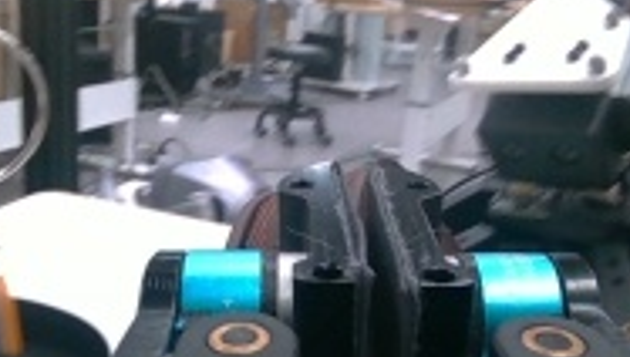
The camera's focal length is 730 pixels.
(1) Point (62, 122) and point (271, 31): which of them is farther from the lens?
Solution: Point (271, 31).
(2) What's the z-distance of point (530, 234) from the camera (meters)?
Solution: 0.24m.
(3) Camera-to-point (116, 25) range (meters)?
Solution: 2.76m.
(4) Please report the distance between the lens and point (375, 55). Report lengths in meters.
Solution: 4.26m.
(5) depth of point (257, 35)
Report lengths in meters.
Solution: 4.15m.
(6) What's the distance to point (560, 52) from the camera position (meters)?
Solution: 0.23m.
